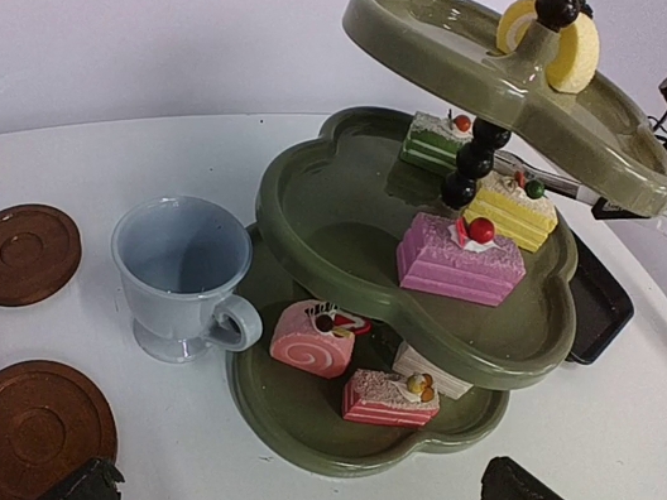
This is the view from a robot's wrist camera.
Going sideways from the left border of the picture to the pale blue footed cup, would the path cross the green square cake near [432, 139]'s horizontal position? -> No
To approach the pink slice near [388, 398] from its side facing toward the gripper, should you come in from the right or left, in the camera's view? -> Left
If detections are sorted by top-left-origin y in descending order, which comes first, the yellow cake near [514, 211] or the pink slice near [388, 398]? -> The pink slice
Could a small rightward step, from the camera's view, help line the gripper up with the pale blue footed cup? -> No
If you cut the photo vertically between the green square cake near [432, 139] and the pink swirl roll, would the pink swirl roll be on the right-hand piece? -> No
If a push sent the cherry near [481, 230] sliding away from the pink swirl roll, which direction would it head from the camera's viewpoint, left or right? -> Right
